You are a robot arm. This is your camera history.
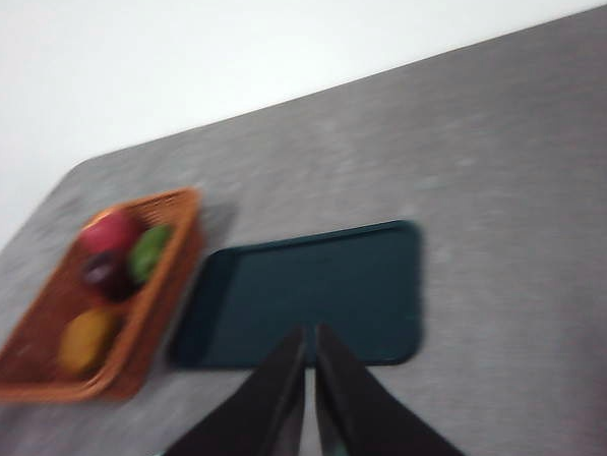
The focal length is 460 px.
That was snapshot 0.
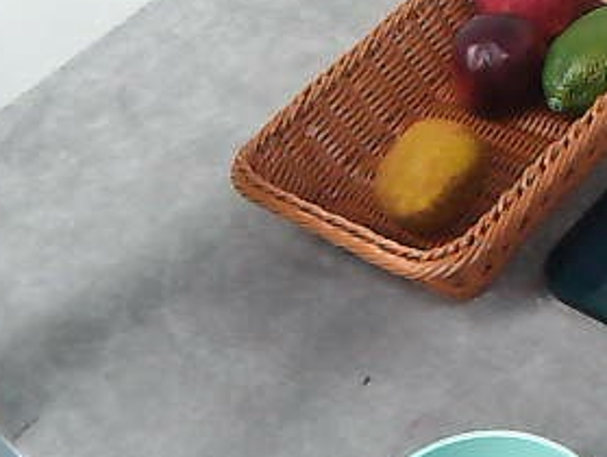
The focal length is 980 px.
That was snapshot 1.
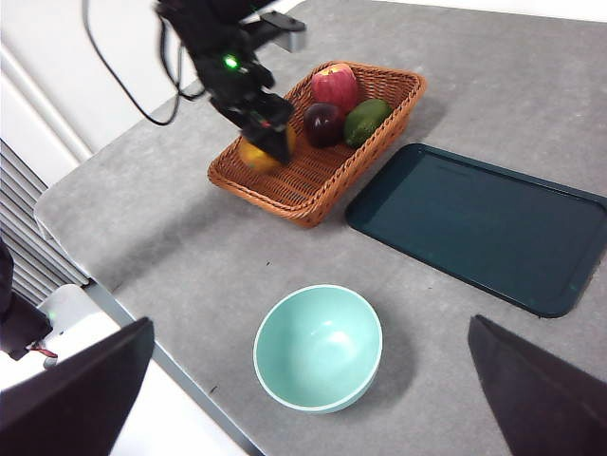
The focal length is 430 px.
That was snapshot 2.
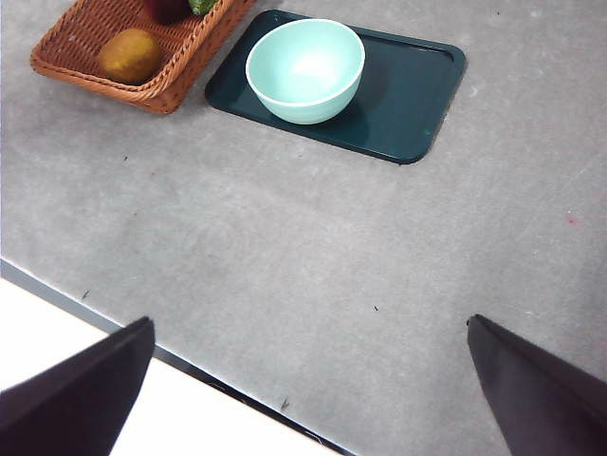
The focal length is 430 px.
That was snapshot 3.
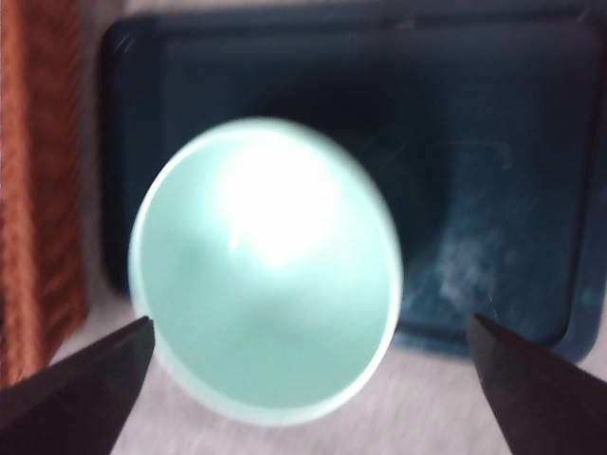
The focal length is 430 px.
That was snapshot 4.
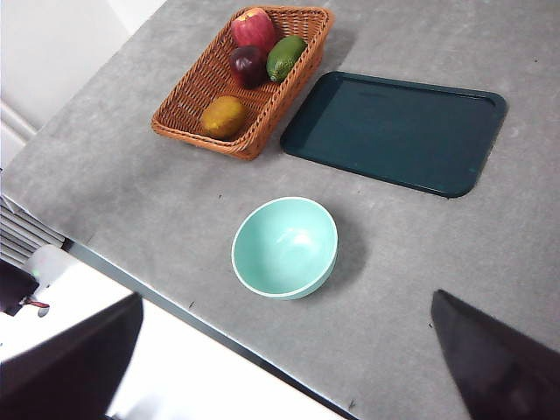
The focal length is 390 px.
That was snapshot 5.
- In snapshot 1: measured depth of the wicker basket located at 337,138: 64 centimeters
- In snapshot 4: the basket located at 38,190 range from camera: 22 centimeters
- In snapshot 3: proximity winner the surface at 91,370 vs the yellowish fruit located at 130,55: the surface at 91,370
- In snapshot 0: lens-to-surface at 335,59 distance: 74 centimeters
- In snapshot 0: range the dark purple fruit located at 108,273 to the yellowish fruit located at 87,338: 9 centimeters
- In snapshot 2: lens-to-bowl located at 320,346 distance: 44 centimeters
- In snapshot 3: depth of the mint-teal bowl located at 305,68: 48 centimeters
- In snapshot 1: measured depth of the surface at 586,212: 55 centimeters
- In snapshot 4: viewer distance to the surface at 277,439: 25 centimeters
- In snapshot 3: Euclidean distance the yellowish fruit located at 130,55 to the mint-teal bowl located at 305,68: 20 centimeters
